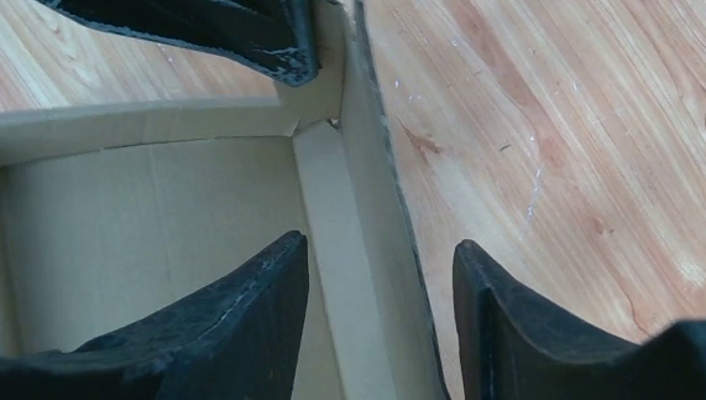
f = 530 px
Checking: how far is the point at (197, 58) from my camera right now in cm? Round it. 28 centimeters
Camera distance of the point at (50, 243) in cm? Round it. 27 centimeters
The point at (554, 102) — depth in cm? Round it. 29 centimeters
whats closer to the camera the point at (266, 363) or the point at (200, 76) the point at (266, 363)
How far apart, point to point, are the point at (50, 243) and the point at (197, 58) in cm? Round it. 12 centimeters
